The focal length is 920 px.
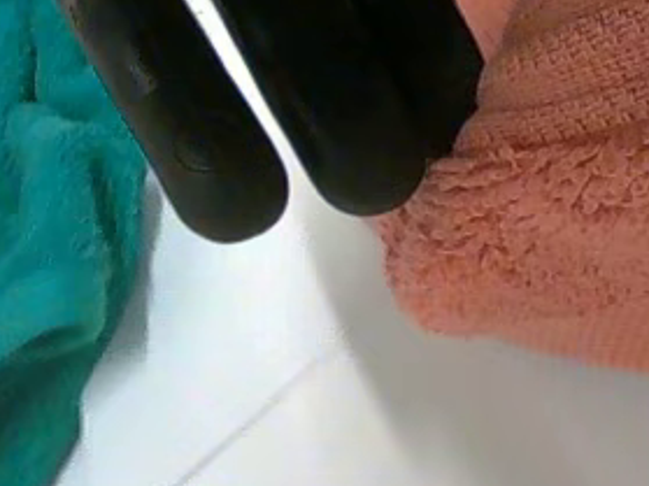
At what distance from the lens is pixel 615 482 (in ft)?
0.436

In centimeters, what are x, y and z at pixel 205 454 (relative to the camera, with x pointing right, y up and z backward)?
(-2.5, -4.6, -20.4)

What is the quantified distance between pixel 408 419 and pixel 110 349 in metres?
0.111

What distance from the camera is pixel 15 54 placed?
13.84 inches

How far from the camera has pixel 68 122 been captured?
285 millimetres

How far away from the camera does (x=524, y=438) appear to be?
148 mm

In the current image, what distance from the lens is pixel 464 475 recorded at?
15.3 centimetres

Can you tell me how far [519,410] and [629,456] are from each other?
0.88 inches

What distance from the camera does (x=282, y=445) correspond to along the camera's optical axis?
0.188 m

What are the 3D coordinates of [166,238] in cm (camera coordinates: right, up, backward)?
(-4.2, 0.1, -25.9)

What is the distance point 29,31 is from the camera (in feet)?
1.172

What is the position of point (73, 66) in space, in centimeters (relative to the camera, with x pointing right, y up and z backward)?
(-8.5, 6.1, -32.8)

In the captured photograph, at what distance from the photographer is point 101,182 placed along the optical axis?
0.250 meters

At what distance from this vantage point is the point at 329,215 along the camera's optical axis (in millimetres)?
213
